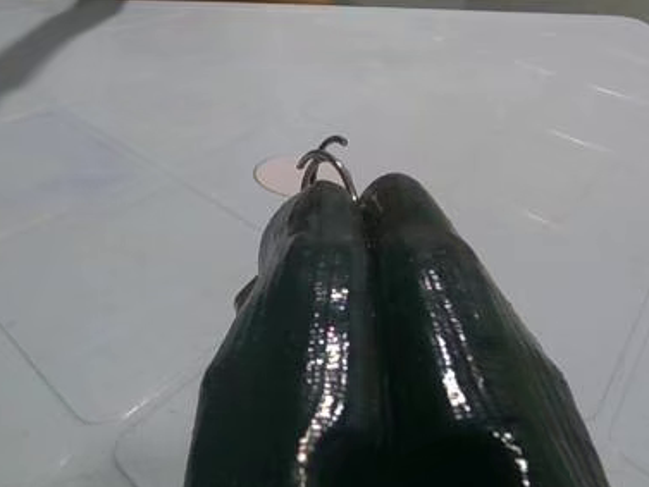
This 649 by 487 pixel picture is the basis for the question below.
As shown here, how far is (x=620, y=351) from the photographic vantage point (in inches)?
9.46

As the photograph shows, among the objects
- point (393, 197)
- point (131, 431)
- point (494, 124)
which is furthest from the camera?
point (494, 124)

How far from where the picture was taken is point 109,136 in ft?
1.199

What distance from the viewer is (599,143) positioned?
0.408m

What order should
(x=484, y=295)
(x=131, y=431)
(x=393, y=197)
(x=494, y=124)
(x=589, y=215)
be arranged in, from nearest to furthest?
(x=484, y=295)
(x=393, y=197)
(x=131, y=431)
(x=589, y=215)
(x=494, y=124)

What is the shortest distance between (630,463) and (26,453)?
16.0 cm

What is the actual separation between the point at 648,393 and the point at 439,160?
17.4cm

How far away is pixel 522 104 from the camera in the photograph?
46.2cm

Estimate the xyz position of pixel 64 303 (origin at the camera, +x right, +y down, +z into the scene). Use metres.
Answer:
(-0.089, 0.020, 0.240)

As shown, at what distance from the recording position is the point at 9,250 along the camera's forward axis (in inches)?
10.45

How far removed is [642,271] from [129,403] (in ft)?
0.668

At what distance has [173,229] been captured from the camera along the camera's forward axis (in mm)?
287

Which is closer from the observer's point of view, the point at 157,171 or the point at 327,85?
the point at 157,171

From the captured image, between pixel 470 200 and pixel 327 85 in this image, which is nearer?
pixel 470 200

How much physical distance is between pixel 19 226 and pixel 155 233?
0.056 metres

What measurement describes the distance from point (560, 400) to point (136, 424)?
154 millimetres

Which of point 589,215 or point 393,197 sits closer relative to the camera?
point 393,197

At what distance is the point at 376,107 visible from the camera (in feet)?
1.426

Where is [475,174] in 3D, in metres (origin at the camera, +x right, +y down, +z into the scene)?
(0.077, -0.035, 0.357)

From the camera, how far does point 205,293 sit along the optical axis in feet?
0.825

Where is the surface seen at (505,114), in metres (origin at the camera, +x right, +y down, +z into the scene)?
(0.113, -0.082, 0.439)

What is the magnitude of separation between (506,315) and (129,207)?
253 millimetres

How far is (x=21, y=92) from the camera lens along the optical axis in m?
0.418
